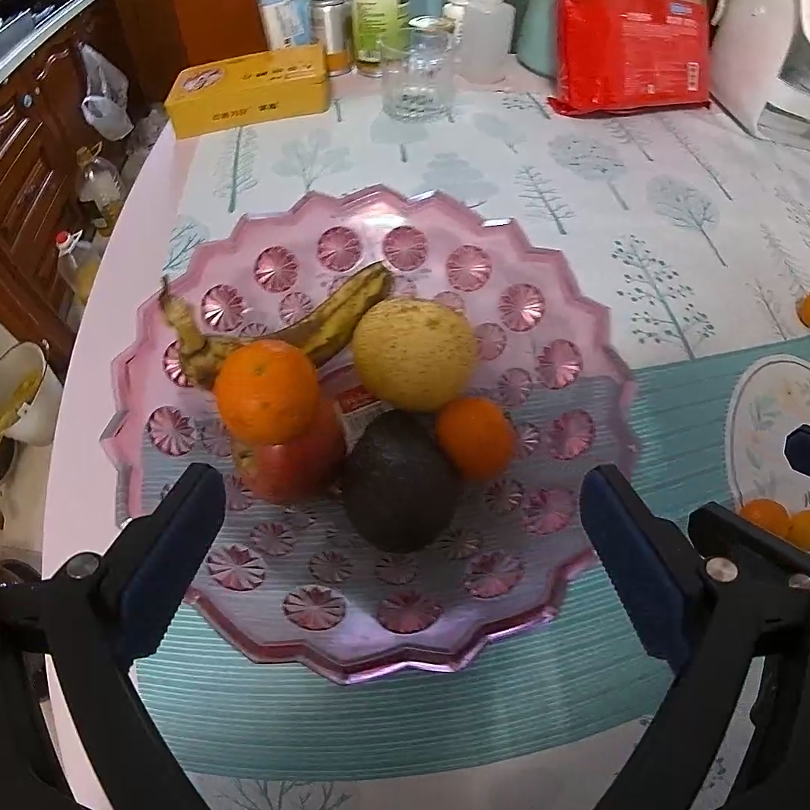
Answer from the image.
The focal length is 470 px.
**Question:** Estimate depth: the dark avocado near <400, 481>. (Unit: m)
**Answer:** ~0.21 m.

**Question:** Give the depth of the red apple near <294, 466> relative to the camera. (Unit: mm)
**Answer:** ~210 mm.

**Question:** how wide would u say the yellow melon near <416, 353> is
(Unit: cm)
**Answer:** ~7 cm.

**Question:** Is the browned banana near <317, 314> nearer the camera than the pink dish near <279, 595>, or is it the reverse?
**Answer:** The pink dish.

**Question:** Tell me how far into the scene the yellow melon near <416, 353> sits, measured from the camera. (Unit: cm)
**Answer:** ~23 cm.

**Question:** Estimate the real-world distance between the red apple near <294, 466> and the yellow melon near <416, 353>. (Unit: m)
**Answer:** ~0.08 m.

